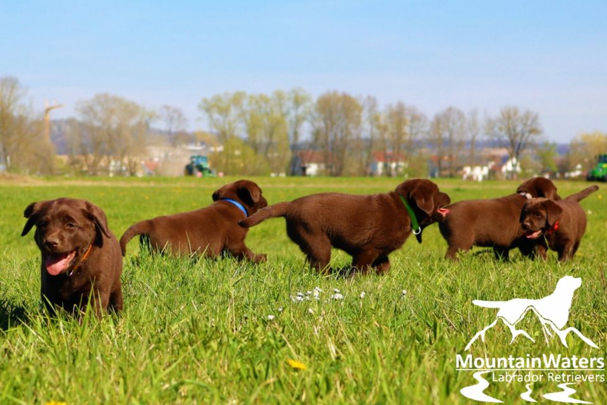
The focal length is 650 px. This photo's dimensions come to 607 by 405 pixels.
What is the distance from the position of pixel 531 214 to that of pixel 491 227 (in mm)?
666

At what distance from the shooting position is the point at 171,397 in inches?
97.1

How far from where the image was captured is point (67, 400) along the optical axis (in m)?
2.43

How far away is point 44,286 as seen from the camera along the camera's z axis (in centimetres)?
371

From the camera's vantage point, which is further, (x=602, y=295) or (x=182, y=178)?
(x=182, y=178)

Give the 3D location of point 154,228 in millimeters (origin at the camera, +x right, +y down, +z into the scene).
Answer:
(-1425, 251, 6180)

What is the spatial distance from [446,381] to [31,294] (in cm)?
323

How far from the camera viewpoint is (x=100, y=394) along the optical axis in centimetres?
246

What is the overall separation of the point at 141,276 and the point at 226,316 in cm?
173

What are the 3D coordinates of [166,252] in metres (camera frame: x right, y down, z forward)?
(-1.26, 0.46, 5.93)

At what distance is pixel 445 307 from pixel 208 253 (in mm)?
3207

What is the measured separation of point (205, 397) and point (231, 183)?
4.71 meters

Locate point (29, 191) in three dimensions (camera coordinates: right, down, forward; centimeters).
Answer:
(-1043, -42, 2456)

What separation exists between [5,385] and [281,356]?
1139 mm

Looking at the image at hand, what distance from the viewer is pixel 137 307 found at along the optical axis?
3.93m

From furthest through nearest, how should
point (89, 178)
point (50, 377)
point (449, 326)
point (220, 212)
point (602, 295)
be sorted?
point (89, 178), point (220, 212), point (602, 295), point (449, 326), point (50, 377)

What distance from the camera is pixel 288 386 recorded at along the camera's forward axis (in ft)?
8.40

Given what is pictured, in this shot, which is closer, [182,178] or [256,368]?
[256,368]

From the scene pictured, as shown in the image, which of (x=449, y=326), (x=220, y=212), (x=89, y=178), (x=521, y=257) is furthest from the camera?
(x=89, y=178)

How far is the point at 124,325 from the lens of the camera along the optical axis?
135 inches

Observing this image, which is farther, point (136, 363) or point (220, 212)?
point (220, 212)

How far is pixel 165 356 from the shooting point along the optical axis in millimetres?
2795

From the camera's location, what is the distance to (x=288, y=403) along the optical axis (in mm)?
2361
